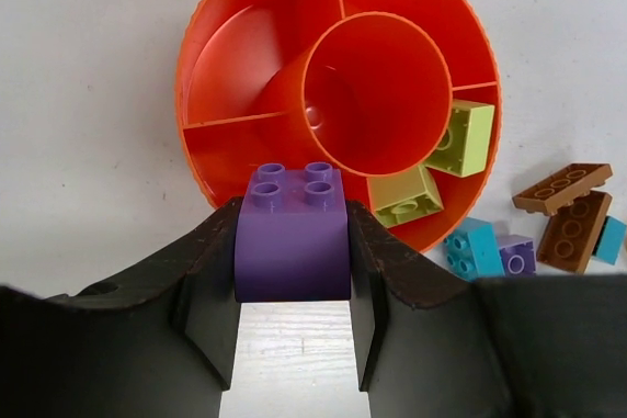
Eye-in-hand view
(1) Which way should the wrist shift in the image, left or right, to go from hovering above the brown brick at pixel (555, 192) to hovering above the purple brick at pixel (292, 243)?
Solution: Left
(2) In which direction, rightward or leftward from the camera, would a sideways sweep of the brown brick at pixel (555, 192) bring it into contact with the purple brick at pixel (292, 243)?
Solution: Leftward
(3) Suppose one were moved onto the camera's line of sight to the other, both keeping their distances. Which of the purple brick at pixel (292, 243) or the brown brick at pixel (555, 192) would be blocked?
Solution: The brown brick
